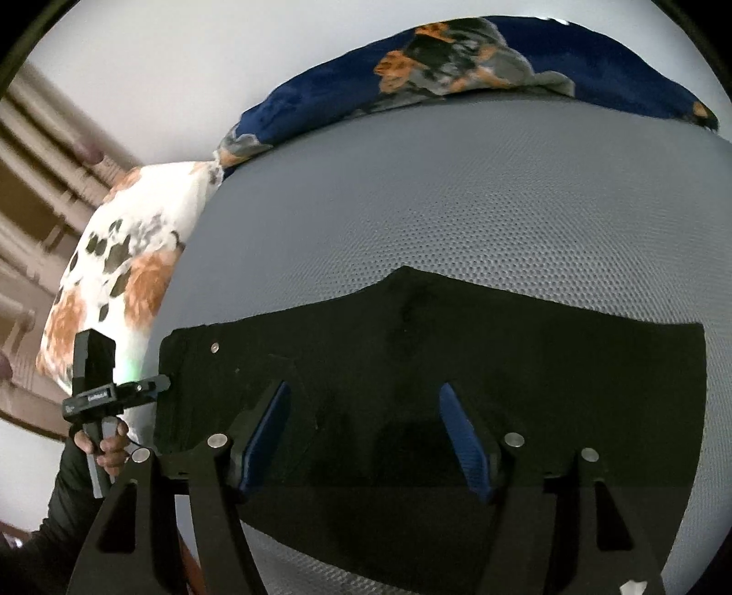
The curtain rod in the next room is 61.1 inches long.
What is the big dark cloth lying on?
A grey textured surface
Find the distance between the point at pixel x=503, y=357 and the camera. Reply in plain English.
6.7 inches from the camera.
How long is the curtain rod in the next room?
The curtain rod in the next room is 61.1 inches long.
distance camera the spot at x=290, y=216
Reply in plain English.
The camera is 13.2 inches from the spot at x=290, y=216.
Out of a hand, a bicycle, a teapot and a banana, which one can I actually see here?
Hand
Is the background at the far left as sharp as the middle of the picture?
No, the far left background looks blurrier than the middle.
